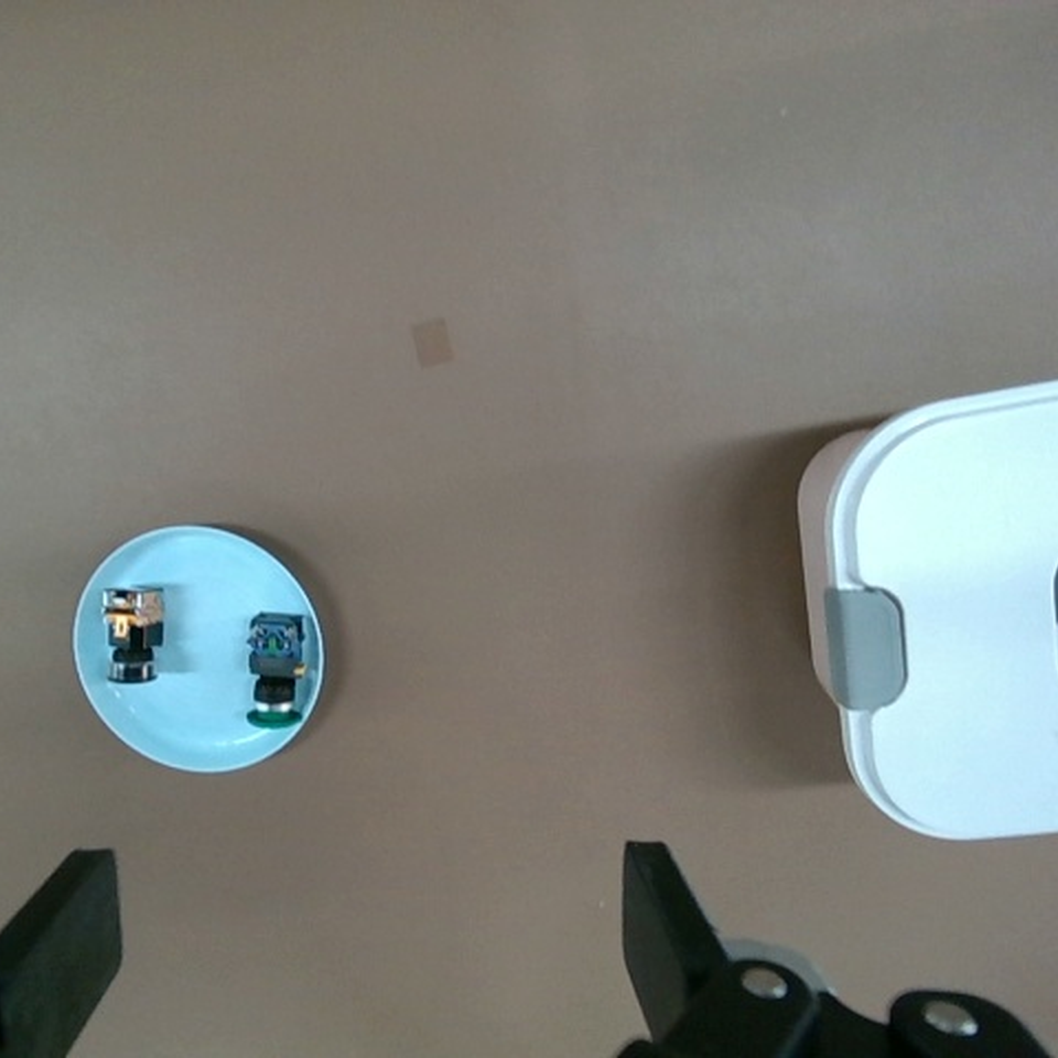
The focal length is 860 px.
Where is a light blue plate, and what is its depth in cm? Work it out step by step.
Location: (186, 717)
Opposite edges: (108, 557), (290, 740)
Apparent span = √((290 - 108)² + (740 - 557)²) = 258 px
True span ≈ 18.6 cm
Depth = focal length · true span / apparent span = 860 · 18.6 / 258 = 62.0 cm
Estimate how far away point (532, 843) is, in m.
0.639
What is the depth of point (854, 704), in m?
0.444
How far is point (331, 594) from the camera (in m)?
0.618
